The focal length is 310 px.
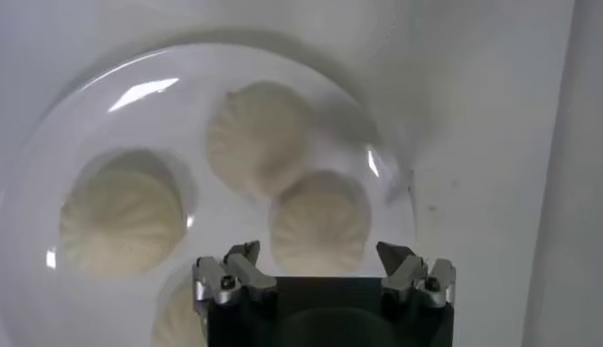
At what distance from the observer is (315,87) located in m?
0.250

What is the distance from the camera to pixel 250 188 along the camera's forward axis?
10.18 inches

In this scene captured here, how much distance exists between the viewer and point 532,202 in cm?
30.7

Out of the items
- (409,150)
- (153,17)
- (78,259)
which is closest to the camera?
(78,259)

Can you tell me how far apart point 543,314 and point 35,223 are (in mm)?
465

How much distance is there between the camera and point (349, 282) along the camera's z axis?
160 mm

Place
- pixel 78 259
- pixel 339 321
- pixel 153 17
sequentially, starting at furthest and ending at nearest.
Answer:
1. pixel 153 17
2. pixel 78 259
3. pixel 339 321

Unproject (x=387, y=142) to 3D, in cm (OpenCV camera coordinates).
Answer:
(7.4, -2.9, 27.8)

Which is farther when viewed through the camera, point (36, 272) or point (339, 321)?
point (36, 272)

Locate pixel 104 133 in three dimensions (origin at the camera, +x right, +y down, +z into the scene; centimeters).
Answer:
(-15.0, -3.1, 22.9)

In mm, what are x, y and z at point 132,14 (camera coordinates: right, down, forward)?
(-136, -126, 240)

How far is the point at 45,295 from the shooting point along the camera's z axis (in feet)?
0.752

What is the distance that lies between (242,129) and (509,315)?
1.053 ft

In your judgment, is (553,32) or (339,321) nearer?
(339,321)

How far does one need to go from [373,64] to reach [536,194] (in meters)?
0.211

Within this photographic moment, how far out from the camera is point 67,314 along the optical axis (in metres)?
0.234

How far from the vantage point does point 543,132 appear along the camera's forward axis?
0.996ft

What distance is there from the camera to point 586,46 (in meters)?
0.302

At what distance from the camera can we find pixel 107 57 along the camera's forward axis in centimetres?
23.9

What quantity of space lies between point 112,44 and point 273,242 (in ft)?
0.663

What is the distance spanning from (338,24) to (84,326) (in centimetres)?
32.0

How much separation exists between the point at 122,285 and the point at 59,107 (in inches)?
5.54
